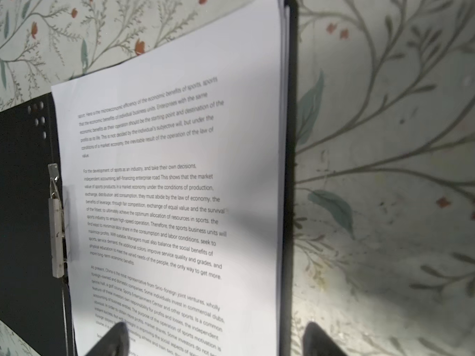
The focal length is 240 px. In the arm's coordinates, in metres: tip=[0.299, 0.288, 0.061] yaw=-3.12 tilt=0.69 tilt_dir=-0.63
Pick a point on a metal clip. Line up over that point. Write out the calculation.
Metal clip: pixel (57, 229)
Going straight down, the gripper lands at: (260, 291)
Gap right in the image ≈ -0.189 m
Gap up in the image ≈ 0.018 m
Image right, in the arm's axes = (cos(yaw), sin(yaw)) = (cos(-3.12), sin(-3.12)) = (-1.000, -0.022)
Image up, in the arm's axes = (-sin(yaw), cos(yaw)) = (0.022, -1.000)
Move = gap right × image right + gap up × image up = -0.189 × (-1.000, -0.022) + 0.018 × (0.022, -1.000) = (0.189, -0.014) m
New position = tip + move = (0.299, 0.288) + (0.189, -0.014) = (0.488, 0.274) m
Length of the move = √(0.189² + (-0.014)²) = 0.190 m
Lined up already (within 0.02 m)? 0.190 ≥ 0.02, so no
